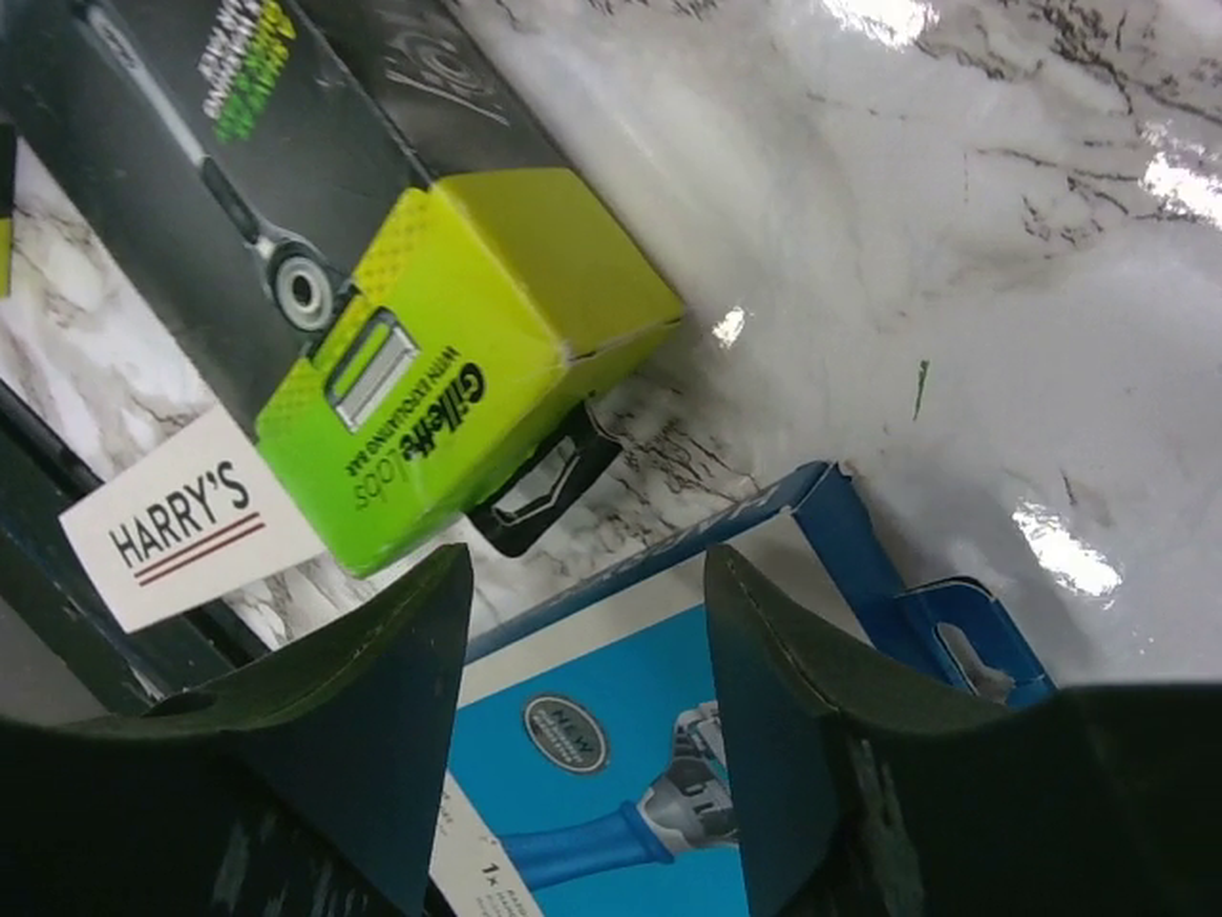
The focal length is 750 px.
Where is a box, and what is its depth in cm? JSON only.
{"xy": [392, 277], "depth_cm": 15.6}
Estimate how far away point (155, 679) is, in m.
0.387
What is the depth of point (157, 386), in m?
0.302
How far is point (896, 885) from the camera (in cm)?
5.8
